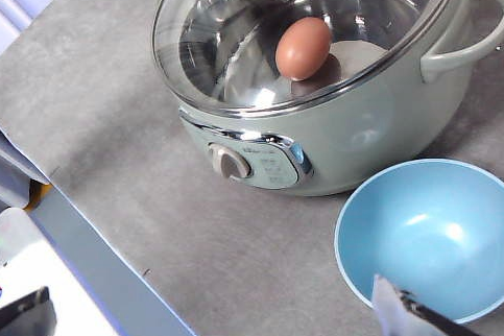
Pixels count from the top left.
**Question:** To guide a person at the camera from the brown egg at (303, 47) to the lid, do I say go left or right?
[a] right
[b] left
**Answer:** [b]

**Question:** If the gripper drifted off the lid and ended up over the brown egg at (303, 47), which way did it drift, right or left?
[a] left
[b] right
**Answer:** [b]

